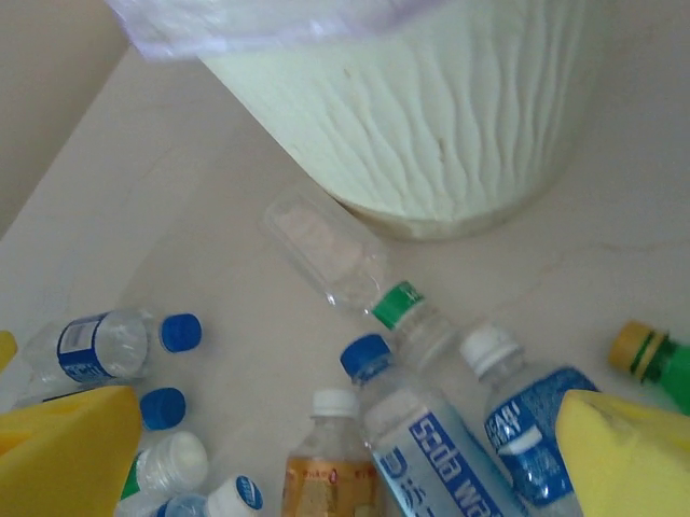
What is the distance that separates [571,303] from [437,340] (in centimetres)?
9.5

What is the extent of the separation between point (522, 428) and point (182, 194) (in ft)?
1.273

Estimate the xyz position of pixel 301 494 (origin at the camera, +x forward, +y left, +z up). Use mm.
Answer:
(236, 23, -133)

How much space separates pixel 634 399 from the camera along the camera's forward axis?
0.802ft

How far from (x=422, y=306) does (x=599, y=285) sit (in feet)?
0.384

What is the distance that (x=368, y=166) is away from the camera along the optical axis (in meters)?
0.231

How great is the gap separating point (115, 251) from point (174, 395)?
208 mm

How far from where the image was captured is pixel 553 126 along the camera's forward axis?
0.232 meters

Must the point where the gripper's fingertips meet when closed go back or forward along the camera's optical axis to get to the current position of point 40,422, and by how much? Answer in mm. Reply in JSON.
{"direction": "back", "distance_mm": 20}

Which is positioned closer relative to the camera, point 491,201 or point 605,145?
point 491,201

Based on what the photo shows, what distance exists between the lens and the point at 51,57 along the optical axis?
1.961ft

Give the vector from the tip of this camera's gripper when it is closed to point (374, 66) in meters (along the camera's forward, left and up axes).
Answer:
(0.063, -0.010, 0.105)

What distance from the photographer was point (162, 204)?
458 mm

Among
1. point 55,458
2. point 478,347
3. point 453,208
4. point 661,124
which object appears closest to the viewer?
point 55,458

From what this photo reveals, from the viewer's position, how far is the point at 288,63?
0.161 m

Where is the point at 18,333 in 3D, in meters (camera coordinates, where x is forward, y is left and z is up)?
(0.461, 0.356, -0.082)

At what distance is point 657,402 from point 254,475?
0.867 ft

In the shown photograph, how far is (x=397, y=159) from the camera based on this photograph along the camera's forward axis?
22.0 cm

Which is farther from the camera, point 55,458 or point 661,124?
point 661,124

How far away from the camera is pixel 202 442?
33.3cm

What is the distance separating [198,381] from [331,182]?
8.13 inches

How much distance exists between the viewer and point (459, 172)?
0.234 meters

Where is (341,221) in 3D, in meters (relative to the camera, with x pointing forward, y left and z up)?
(0.301, 0.001, 0.026)

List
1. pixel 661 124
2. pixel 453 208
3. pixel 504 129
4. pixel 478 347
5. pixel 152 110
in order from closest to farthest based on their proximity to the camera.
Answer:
1. pixel 504 129
2. pixel 478 347
3. pixel 453 208
4. pixel 661 124
5. pixel 152 110

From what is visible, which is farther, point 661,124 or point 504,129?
point 661,124

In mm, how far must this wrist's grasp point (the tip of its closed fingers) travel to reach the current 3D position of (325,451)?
173

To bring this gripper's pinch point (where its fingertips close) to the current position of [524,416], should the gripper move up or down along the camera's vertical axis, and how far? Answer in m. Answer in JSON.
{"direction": "down", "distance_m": 0.044}
